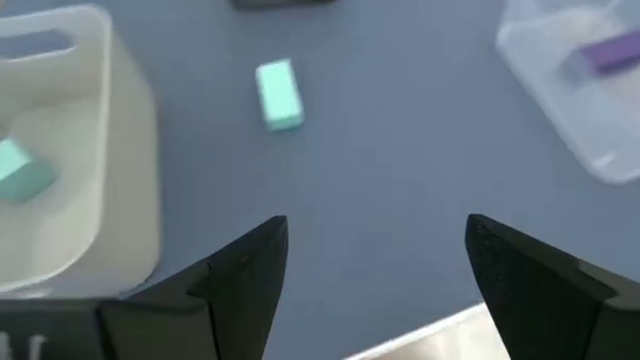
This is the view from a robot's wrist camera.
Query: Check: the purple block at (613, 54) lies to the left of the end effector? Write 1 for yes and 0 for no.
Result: 0
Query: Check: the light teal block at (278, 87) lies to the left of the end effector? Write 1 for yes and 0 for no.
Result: 1
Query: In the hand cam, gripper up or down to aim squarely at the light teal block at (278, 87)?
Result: Up.
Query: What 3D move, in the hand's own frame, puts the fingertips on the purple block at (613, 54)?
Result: Right by 0.224 m, up by 0.045 m, forward by 0.216 m.
